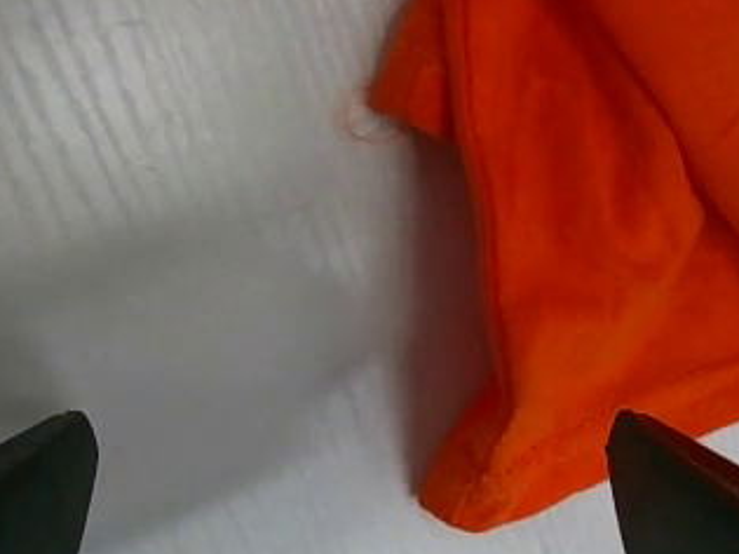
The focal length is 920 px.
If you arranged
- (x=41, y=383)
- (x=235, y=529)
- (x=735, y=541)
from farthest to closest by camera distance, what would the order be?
(x=235, y=529) → (x=41, y=383) → (x=735, y=541)

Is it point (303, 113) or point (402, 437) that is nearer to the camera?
point (303, 113)

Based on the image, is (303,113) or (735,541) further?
(303,113)

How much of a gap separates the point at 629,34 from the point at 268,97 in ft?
0.212

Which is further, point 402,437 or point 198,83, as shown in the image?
point 402,437

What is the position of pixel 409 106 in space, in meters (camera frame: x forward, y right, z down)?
(0.162, 0.006, -0.030)

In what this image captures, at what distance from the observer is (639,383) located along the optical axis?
0.205 m

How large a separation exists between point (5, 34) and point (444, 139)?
0.078 meters

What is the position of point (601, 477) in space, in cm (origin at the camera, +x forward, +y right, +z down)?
(20.1, 5.0, 4.4)

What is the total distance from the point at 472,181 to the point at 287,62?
0.125 feet

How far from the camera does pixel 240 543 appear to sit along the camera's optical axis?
0.168 meters

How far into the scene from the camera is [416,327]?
0.178 meters

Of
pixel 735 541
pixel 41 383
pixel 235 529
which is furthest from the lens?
pixel 235 529

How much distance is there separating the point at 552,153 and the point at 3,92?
0.309 ft

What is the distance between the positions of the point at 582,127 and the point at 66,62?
0.091 metres

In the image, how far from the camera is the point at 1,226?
139 mm

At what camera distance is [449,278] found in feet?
0.589

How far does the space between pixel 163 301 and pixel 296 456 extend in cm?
4.0

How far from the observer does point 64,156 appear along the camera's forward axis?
142 millimetres

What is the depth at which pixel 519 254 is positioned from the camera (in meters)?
0.166

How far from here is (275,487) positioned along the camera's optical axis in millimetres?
170

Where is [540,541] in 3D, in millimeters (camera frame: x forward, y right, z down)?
(204, 37, 60)

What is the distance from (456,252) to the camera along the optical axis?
0.588ft
